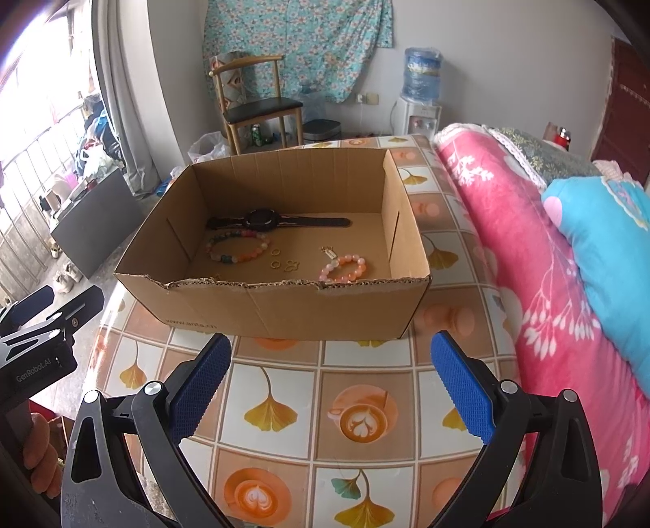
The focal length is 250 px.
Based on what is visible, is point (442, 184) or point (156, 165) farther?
point (156, 165)

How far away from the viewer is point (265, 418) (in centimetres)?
21.0

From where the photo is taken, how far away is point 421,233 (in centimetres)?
35.5

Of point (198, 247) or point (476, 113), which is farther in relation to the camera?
point (476, 113)

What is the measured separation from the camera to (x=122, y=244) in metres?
1.067

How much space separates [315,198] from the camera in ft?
1.213

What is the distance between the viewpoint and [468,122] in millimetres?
1555

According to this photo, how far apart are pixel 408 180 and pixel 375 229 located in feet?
0.508

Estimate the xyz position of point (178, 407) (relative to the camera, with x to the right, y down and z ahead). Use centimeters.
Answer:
(-4.8, 4.4, 5.8)

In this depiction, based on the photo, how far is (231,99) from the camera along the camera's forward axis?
1.321 meters

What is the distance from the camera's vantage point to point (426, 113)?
1368 millimetres

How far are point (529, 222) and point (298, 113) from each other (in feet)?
3.889

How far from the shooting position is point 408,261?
23.3cm

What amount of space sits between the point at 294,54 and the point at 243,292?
183.4cm

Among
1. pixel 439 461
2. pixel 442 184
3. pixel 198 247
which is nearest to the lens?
pixel 439 461

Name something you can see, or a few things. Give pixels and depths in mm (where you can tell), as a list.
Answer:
- pink bead bracelet (344, 268)
- pink floral blanket (508, 244): 336 mm
- blue pillow (601, 228)
- small gold charm (330, 254): 334 mm
- cardboard box (284, 309): 210 mm
- multicolored bead bracelet (238, 246)

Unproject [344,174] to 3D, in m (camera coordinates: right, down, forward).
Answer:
(0.017, -0.132, 0.339)

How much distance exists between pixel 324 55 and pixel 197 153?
1090mm
